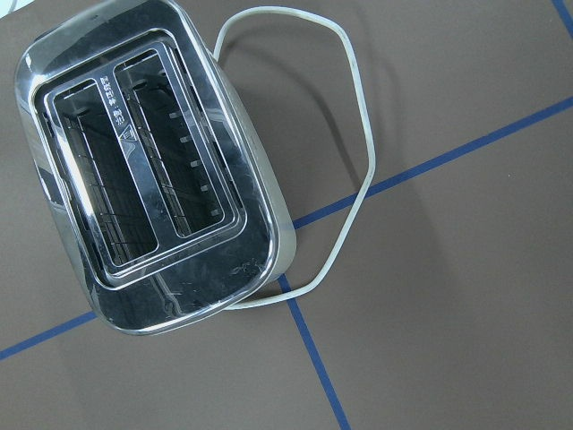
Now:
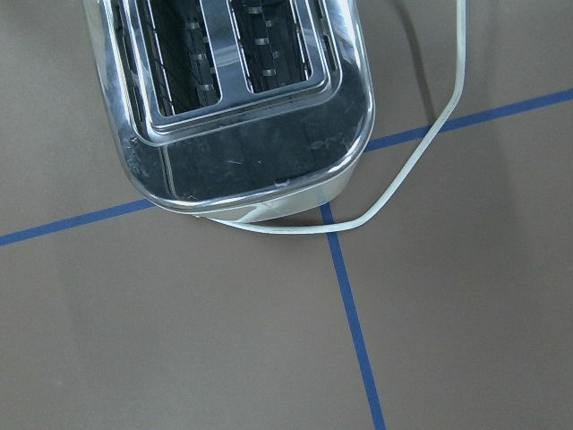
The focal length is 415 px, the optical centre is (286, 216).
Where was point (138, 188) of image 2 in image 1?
[106, 324]
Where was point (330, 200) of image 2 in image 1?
[284, 272]
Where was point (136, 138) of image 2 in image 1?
[99, 286]
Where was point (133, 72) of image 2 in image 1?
[89, 231]
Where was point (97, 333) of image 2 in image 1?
[106, 418]
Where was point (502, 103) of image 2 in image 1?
[415, 163]
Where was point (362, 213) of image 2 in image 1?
[313, 277]
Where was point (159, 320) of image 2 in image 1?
[157, 398]
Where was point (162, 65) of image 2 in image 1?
[113, 214]
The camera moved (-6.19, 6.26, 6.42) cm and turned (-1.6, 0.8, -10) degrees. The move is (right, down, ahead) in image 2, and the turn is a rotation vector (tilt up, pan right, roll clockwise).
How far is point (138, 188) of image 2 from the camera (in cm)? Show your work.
Match in image 1: (106, 324)
Lens distortion: small
Corrected for the turn = (106, 324) rotated by (1.6, -0.8, 10) degrees = (85, 279)
Shift in y = 279 - 188 = 91 px
Pixels from centre = 279 - 216 = 63 px
Depth = (focal length · move down - pixels from centre · move ahead) / shift = (415 · 6.26 - 63 · 6.42) / 91 = (2597.9 - 404.46) / 91 = 2193.44 / 91 = 24.1 cm
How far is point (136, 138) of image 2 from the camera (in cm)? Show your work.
Match in image 1: (99, 286)
Lens distortion: small
Corrected for the turn = (99, 286) rotated by (1.6, -0.8, 10) degrees = (84, 241)
Shift in y = 241 - 138 = 103 px
Pixels from centre = 241 - 216 = 25 px
Depth = (focal length · move down - pixels from centre · move ahead) / shift = (415 · 6.26 - 25 · 6.42) / 103 = (2597.9 - 160.5) / 103 = 2437.4 / 103 = 23.7 cm
